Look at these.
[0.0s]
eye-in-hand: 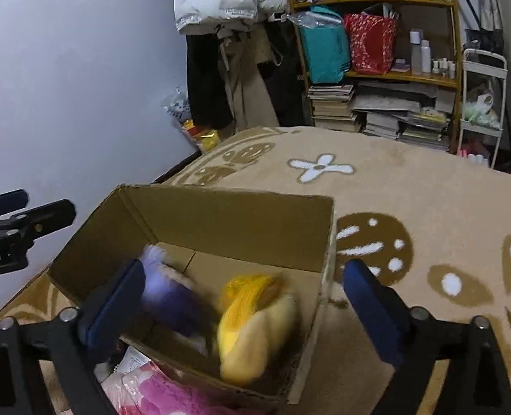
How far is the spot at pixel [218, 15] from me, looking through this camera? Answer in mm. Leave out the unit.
652

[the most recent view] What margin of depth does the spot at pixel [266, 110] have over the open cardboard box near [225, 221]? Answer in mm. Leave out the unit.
866

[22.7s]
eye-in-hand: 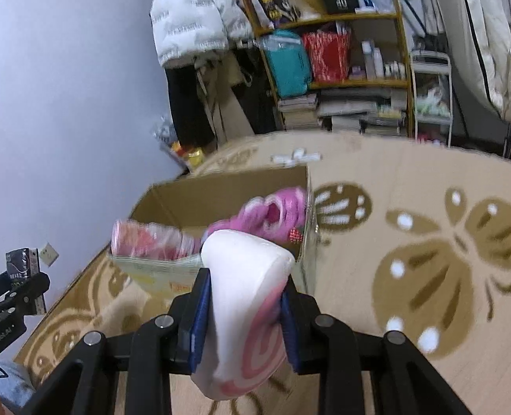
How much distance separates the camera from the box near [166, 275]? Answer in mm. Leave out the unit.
253

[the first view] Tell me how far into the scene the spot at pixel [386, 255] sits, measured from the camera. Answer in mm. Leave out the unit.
256

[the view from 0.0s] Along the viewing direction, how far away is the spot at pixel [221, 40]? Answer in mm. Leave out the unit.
893

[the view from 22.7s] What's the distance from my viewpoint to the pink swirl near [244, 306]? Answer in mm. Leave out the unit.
85

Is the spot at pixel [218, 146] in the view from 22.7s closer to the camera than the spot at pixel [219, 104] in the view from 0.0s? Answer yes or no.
no

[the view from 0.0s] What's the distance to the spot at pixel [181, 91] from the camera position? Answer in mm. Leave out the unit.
1146

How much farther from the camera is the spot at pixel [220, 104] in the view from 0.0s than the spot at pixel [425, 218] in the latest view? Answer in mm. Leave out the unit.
767

